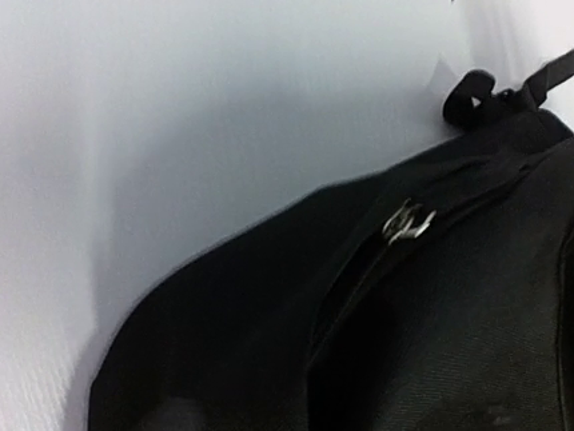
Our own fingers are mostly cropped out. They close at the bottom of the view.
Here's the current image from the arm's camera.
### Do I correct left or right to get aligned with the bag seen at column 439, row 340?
right

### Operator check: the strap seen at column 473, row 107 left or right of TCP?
right

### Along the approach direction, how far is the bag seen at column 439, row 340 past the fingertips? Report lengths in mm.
~35 mm

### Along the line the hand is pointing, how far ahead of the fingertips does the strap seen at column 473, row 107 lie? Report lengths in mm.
~224 mm

